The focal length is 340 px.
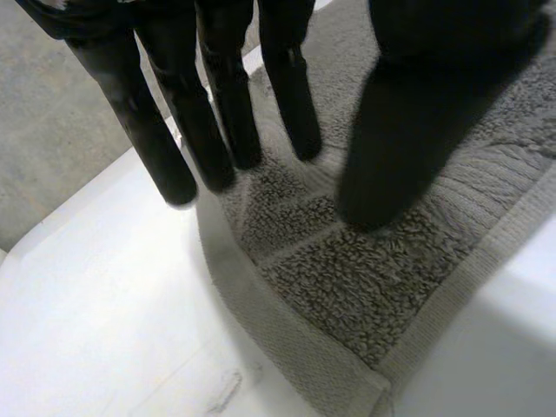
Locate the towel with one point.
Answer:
(347, 287)

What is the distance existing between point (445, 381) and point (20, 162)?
656 millimetres

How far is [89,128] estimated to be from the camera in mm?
569

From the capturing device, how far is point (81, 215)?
1.468 feet

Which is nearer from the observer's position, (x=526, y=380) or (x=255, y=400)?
(x=526, y=380)

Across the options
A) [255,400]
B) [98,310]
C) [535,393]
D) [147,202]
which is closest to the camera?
[535,393]

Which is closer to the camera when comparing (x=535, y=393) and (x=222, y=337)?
(x=535, y=393)

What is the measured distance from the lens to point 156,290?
0.206 m

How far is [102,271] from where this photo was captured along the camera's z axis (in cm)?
27.3

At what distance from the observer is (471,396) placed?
0.292 ft

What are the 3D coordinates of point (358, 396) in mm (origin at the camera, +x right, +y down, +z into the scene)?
(24, 55, 100)

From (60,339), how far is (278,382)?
0.189 m

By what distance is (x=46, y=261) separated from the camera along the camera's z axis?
1.259 ft

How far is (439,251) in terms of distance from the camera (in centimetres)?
12.2

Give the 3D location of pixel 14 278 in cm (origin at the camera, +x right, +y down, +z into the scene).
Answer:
(-32.1, 8.2, 41.0)

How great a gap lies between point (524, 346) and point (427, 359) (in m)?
0.025

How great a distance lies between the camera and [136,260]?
0.253 metres

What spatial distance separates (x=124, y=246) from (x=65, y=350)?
3.65 inches
